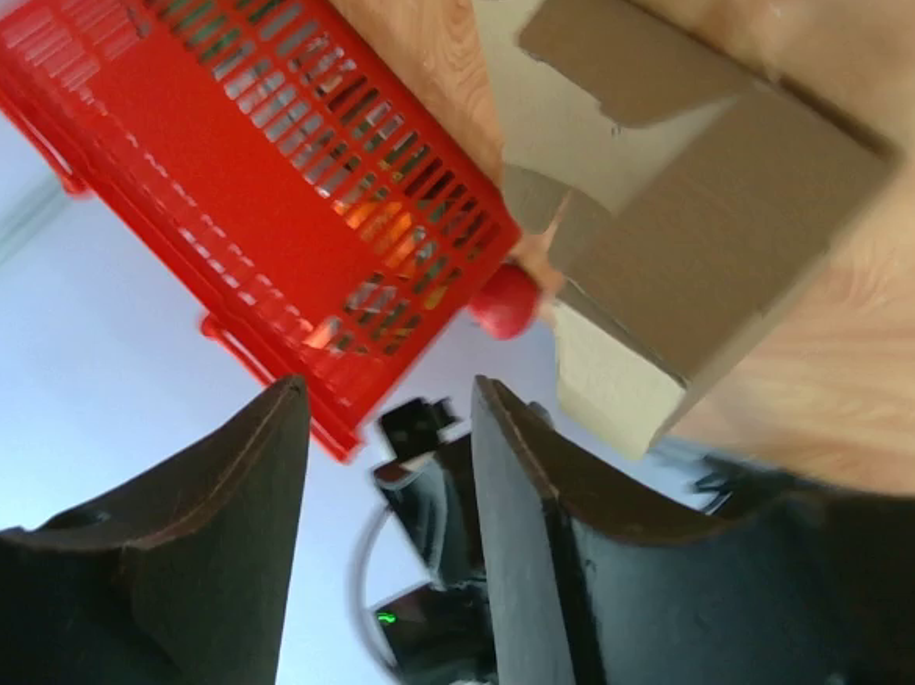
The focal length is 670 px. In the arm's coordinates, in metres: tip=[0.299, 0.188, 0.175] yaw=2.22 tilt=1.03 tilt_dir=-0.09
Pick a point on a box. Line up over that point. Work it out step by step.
Box: pixel (690, 177)
Spot straight below the gripper: above the picture
Offset right in the picture ≈ 0.023 m
Offset up in the picture ≈ -0.060 m
Picture right, in the arm's axes = (cos(yaw), sin(yaw)) = (cos(2.22), sin(2.22)) = (-0.605, 0.797)
Picture up, in the arm's axes = (-sin(yaw), cos(yaw)) = (-0.797, -0.605)
Move = offset right × picture right + offset up × picture up = 0.023 × (-0.605, 0.797) + (-0.060) × (-0.797, -0.605) = (0.034, 0.055) m
Goal = tip + move = (0.299, 0.188) + (0.034, 0.055) = (0.333, 0.243) m
Length of the move = √(0.034² + 0.055²) = 0.065 m
Already lined up (within 0.02 m)? 0.065 ≥ 0.02, so no
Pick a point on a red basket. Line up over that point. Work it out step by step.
Red basket: pixel (207, 105)
Spot straight below the gripper: above the picture
Offset right in the picture ≈ -0.222 m
Offset up in the picture ≈ -0.357 m
Picture right, in the arm's axes = (cos(yaw), sin(yaw)) = (cos(2.22), sin(2.22)) = (-0.605, 0.797)
Picture up, in the arm's axes = (-sin(yaw), cos(yaw)) = (-0.797, -0.605)
Move = offset right × picture right + offset up × picture up = -0.222 × (-0.605, 0.797) + (-0.357) × (-0.797, -0.605) = (0.419, 0.039) m
Goal = tip + move = (0.299, 0.188) + (0.419, 0.039) = (0.718, 0.227) m
Length of the move = √(0.419² + 0.039²) = 0.421 m
Already lined up (within 0.02 m)? 0.421 ≥ 0.02, so no
